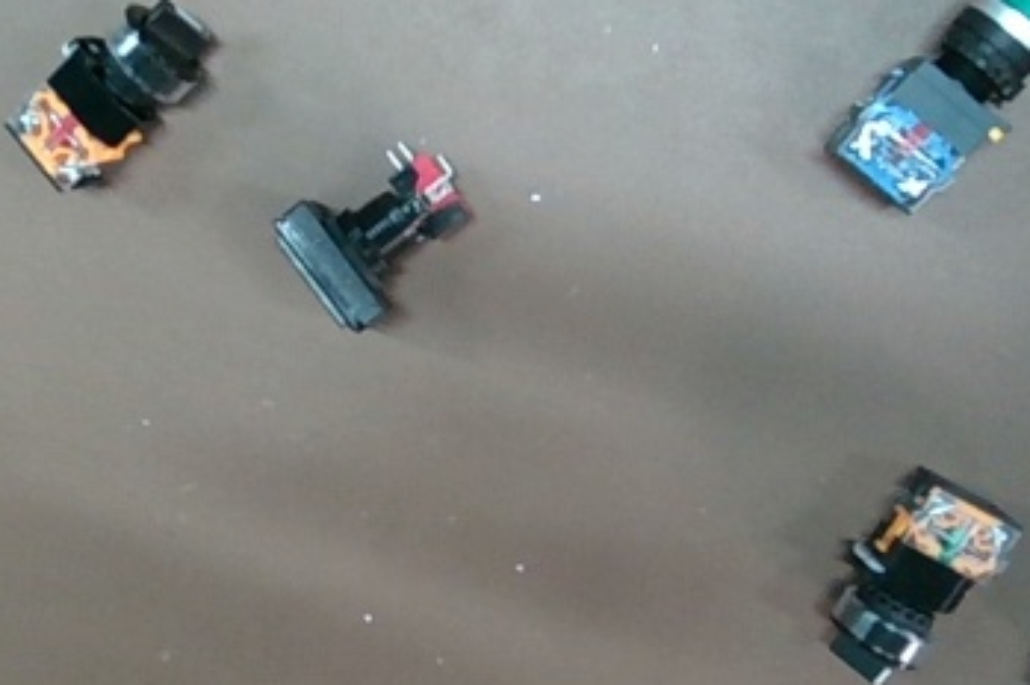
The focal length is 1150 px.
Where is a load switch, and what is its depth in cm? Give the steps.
Position in the image: (379, 237)
Opposite edges: (309, 286), (452, 171)
Span in the image = sqrt((452 - 309)**2 + (286 - 171)**2) = 184 px
Real span ~ 6.5 cm
Distance = focal length * real span / span in the image = 1150 * 6.5 / 184 = 40.6 cm
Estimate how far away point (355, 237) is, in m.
0.409
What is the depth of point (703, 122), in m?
0.400
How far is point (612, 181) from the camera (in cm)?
41.0
